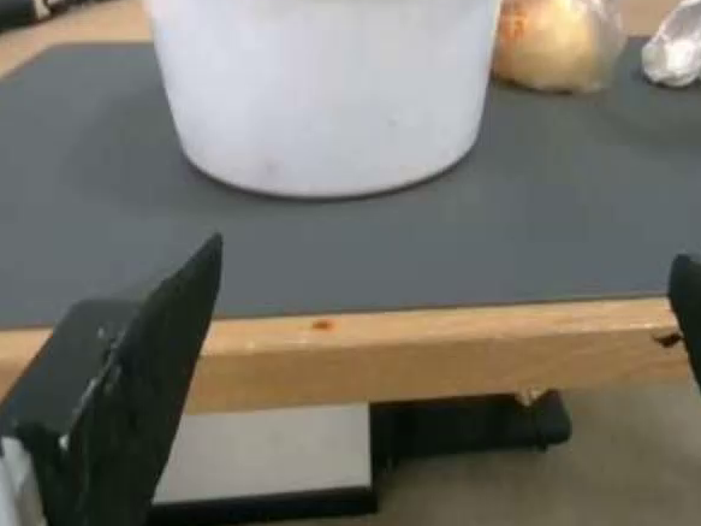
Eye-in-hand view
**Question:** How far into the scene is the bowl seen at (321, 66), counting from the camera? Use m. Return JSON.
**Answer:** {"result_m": 0.278}

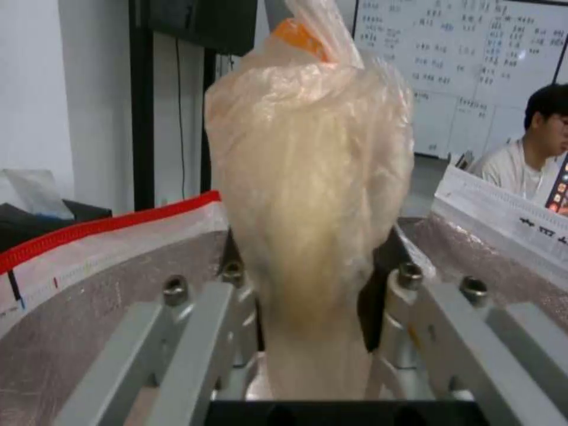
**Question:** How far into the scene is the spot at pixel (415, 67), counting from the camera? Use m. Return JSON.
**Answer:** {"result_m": 2.348}

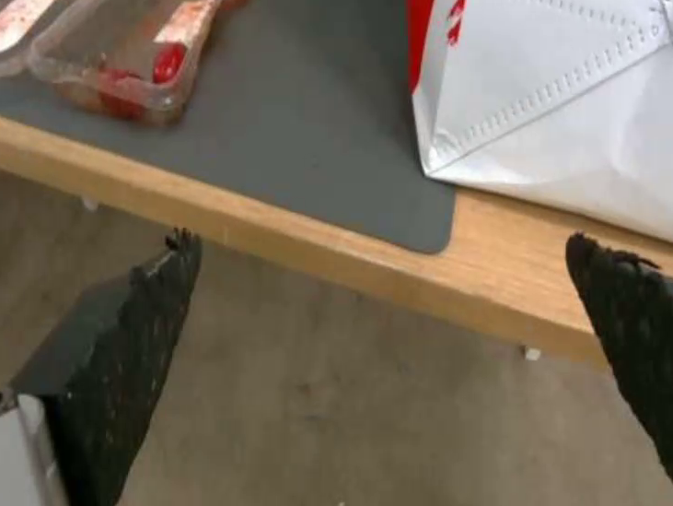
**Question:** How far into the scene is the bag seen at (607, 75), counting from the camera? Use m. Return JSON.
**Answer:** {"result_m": 0.229}

